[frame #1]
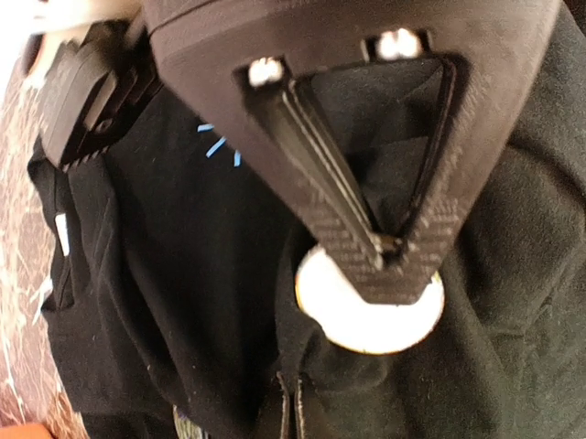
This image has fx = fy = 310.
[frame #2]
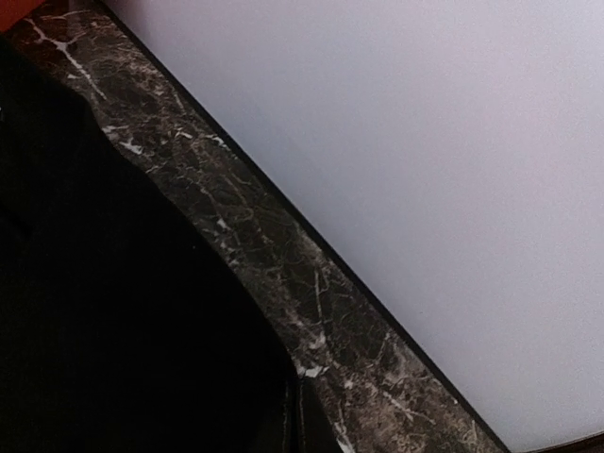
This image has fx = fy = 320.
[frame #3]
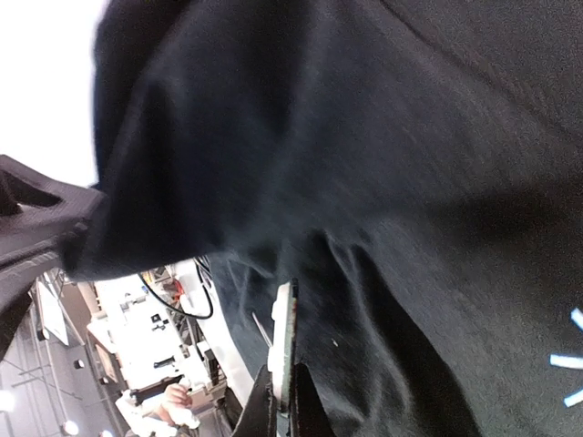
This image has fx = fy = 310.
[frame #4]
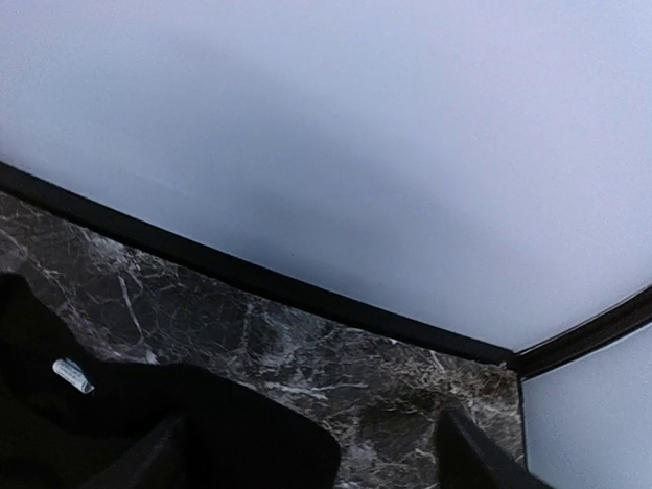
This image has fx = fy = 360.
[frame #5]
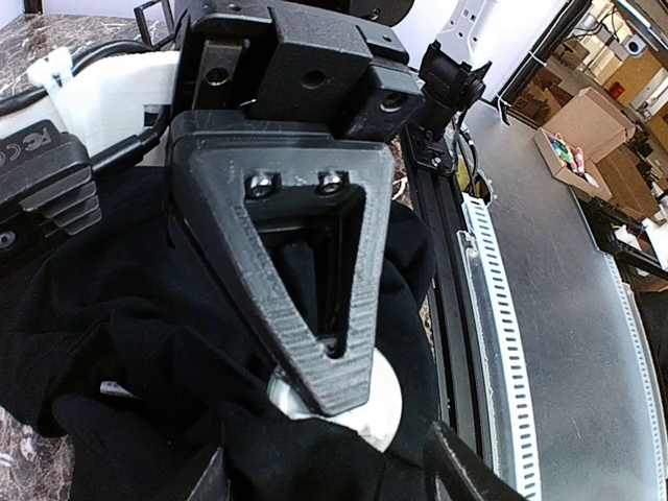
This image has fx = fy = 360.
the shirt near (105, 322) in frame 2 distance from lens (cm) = 15.0
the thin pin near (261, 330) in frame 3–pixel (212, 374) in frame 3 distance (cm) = 85.7
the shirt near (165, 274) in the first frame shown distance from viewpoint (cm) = 17.8
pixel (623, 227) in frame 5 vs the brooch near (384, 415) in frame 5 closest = brooch near (384, 415) in frame 5
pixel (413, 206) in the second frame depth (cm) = 27.0
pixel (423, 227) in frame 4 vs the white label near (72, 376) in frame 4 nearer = white label near (72, 376) in frame 4
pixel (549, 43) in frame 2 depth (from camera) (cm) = 15.7
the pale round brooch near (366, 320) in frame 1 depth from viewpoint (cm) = 8.5
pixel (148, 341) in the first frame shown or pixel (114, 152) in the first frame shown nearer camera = pixel (148, 341) in the first frame shown
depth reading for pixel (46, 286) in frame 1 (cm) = 22.5
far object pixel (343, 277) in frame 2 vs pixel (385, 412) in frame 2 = pixel (343, 277) in frame 2
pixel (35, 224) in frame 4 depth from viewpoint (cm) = 19.7
